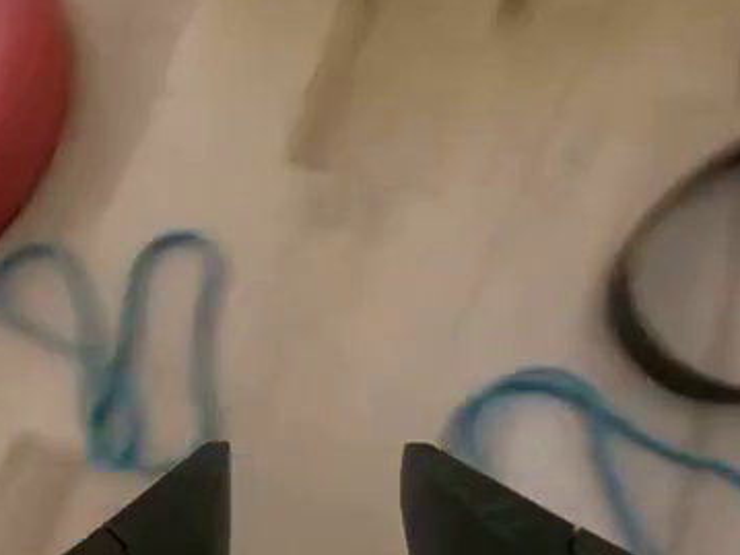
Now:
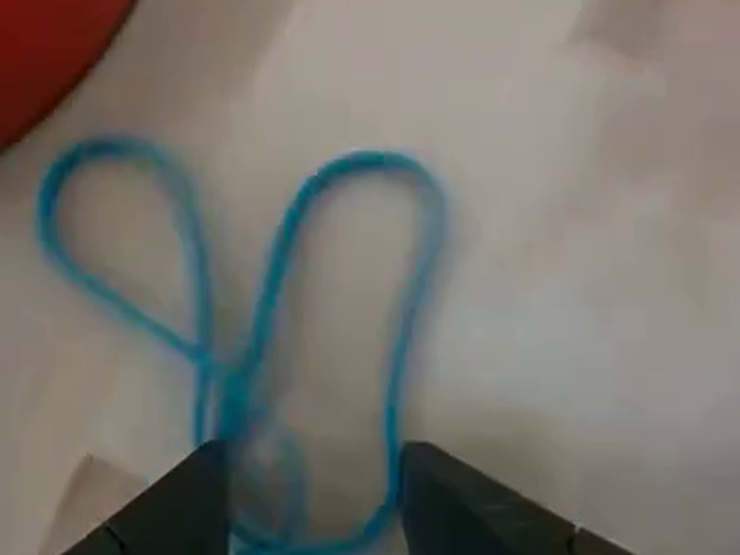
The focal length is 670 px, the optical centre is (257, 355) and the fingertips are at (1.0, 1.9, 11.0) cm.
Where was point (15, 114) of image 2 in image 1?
out of view
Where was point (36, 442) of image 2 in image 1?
out of view
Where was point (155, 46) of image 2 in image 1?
[57, 193]
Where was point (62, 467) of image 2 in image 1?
[4, 441]
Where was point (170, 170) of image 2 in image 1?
[64, 258]
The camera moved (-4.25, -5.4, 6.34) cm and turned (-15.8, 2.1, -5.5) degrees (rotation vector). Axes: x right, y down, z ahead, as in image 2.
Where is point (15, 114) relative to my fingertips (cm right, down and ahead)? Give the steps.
In image 1: out of view, so can't triangulate
Depth ≈ 10.5 cm
Right of the camera = (x - centre x) × depth / focal length = (15 - 257) × 10.5 / 670 = -3.8 cm
Down from the camera = (y - centre y) × depth / focal length = (114 - 355) × 10.5 / 670 = -3.8 cm
Offset = (right, down, depth) - fingertips = (-3.8, -3.8, 10.5) - (1.0, 1.9, 11.0) = (-4.8, -5.7, -0.5) cm
Is that point where the fingertips would close? no
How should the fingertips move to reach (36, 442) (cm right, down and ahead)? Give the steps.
In image 1: out of view, so can't triangulate
Depth ≈ 11.8 cm
Right of the camera = (x - centre x) × depth / focal length = (36 - 257) × 11.8 / 670 = -3.9 cm
Down from the camera = (y - centre y) × depth / focal length = (442 - 355) × 11.8 / 670 = 1.5 cm
Offset = (right, down, depth) - fingertips = (-3.9, 1.5, 11.8) - (1.0, 1.9, 11.0) = (-4.9, -0.4, 0.8) cm
Is that point where the fingertips would close? maybe
